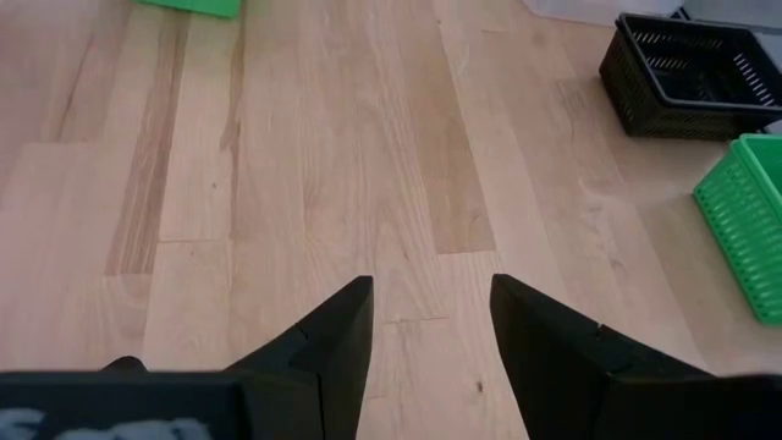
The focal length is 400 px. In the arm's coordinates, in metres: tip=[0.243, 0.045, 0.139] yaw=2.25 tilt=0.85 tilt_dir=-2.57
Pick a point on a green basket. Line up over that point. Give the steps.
Green basket: at (737, 191)
Going straight down, the gripper lands at: (379, 367)
Offset right in the image: about 0.280 m
Offset up in the image: about 0.133 m
Image right, in the arm's axes = (cos(yaw), sin(yaw)) = (cos(2.25), sin(2.25)) = (-0.628, 0.778)
Image up, in the arm's axes = (-sin(yaw), cos(yaw)) = (-0.778, -0.628)
Move = offset right * image right + offset up * image up = 0.280 * (-0.628, 0.778) + 0.133 * (-0.778, -0.628) = (-0.279, 0.134) m
Target = tip + move = (0.243, 0.045) + (-0.279, 0.134) = (-0.036, 0.179) m
Distance to move = sqrt((-0.279)^2 + 0.134^2) = 0.310 m
Lined up to begin with (within 0.02 m)? 0.310 >= 0.02, so no
